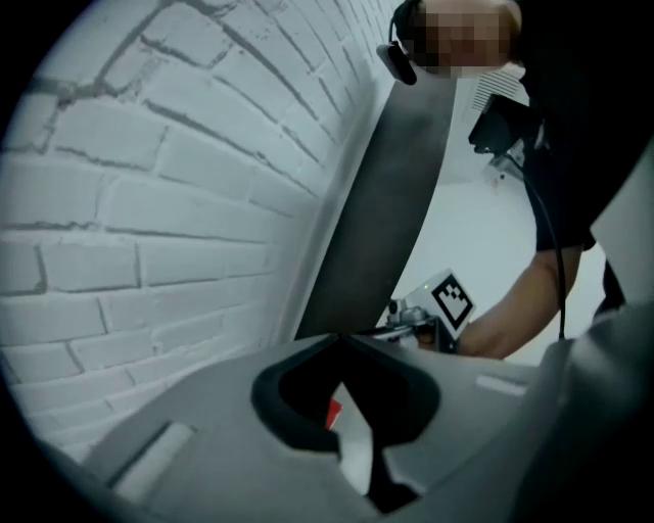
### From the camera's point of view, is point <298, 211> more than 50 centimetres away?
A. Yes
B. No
B. No

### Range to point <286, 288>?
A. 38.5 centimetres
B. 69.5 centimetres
A. 38.5 centimetres

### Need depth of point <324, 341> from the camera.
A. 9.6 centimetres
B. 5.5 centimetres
A. 9.6 centimetres

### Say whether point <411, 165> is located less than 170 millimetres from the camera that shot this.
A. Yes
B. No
B. No

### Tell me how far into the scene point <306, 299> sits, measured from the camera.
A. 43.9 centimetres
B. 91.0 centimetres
A. 43.9 centimetres

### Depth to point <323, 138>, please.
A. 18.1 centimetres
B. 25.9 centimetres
B. 25.9 centimetres

